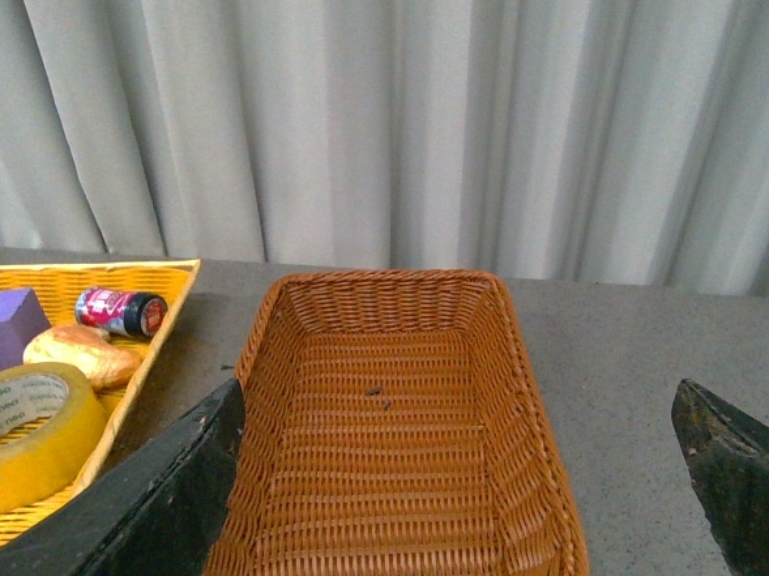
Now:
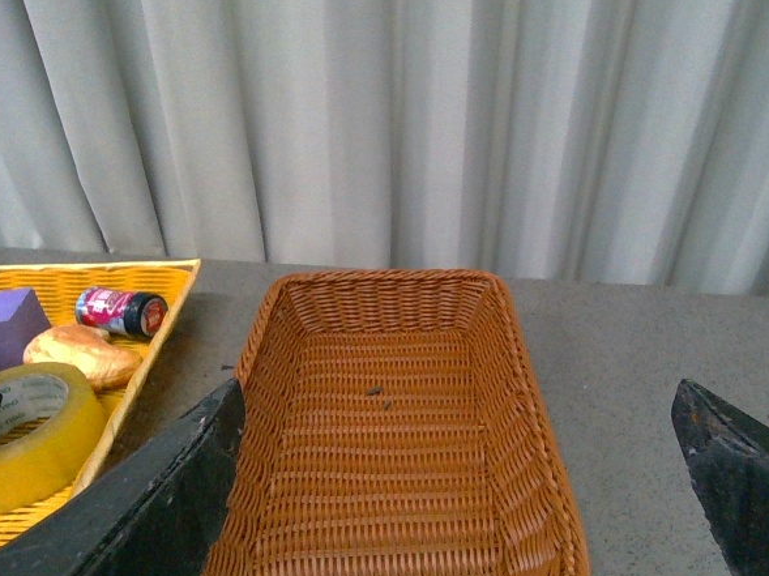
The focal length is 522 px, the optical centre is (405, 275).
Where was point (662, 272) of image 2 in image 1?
[661, 272]
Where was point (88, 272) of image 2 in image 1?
[87, 272]
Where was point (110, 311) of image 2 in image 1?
[110, 311]
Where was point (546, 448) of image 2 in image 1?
[545, 448]
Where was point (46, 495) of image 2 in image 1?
[46, 495]
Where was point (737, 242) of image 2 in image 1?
[735, 242]
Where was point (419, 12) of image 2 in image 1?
[419, 12]
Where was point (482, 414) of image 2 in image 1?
[481, 414]
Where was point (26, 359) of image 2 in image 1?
[26, 359]
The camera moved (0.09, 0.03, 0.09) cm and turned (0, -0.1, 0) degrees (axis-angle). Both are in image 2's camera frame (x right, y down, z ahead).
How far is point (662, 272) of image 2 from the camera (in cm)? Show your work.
In image 1: (661, 272)
Lens distortion: small
With the camera's turn undone = (661, 272) rotated by (0, 0.1, 0) degrees = (662, 272)
Shift in x = 662 - 662 = 0 px, too small to triangulate
Depth by eye: about 68.2 cm
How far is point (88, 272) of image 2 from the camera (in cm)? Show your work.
In image 1: (87, 272)
Lens distortion: small
With the camera's turn undone = (87, 272) rotated by (0, 0.1, 0) degrees = (88, 272)
Shift in x = 88 - 88 = 0 px, too small to triangulate
Depth by eye: about 57.1 cm
